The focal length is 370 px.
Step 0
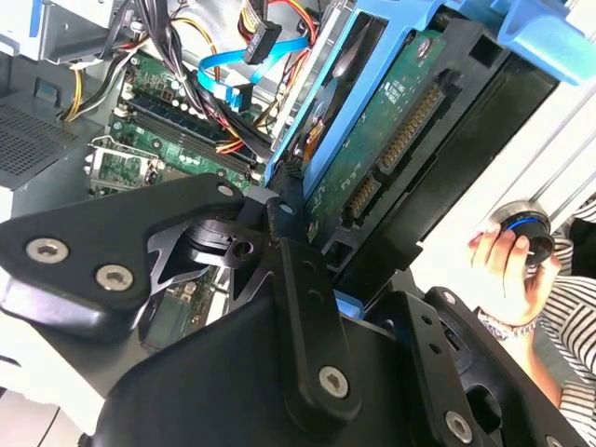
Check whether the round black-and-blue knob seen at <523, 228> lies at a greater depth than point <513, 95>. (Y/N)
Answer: Y
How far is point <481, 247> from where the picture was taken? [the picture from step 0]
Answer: 44.9 centimetres
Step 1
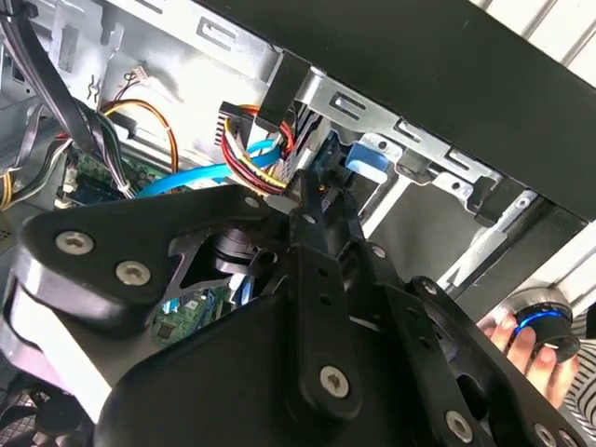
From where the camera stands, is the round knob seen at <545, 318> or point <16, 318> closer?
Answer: Point <16, 318>
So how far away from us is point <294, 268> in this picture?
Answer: 9.1 centimetres
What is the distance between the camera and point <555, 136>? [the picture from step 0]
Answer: 40.5 centimetres
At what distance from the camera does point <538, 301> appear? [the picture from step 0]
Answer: 46.3 centimetres
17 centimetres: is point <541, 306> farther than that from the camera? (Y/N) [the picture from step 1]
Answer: Y
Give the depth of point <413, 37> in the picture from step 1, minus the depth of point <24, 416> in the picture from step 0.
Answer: -117.1 centimetres
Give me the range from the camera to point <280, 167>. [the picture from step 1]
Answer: 21.8 centimetres
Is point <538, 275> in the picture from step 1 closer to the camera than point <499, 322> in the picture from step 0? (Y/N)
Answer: Y
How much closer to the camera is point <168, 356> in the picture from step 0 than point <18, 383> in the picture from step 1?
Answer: 27.6 centimetres
